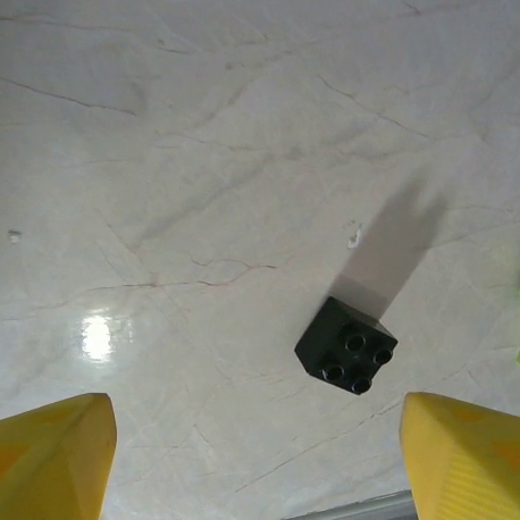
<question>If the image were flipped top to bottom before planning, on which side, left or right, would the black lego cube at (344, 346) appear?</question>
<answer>Right</answer>
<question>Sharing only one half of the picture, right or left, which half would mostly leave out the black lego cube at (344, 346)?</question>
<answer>Left</answer>
